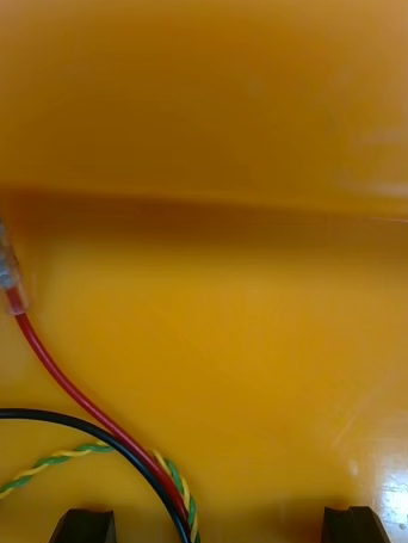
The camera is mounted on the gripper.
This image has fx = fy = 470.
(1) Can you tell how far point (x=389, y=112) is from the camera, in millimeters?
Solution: 82 millimeters
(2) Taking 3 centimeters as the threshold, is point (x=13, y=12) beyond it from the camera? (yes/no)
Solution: Yes
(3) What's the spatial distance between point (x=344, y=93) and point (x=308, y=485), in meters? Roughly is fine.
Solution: 0.08 meters
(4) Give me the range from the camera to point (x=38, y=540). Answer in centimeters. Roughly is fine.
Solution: 10 centimeters
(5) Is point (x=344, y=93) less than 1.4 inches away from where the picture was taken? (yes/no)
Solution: No
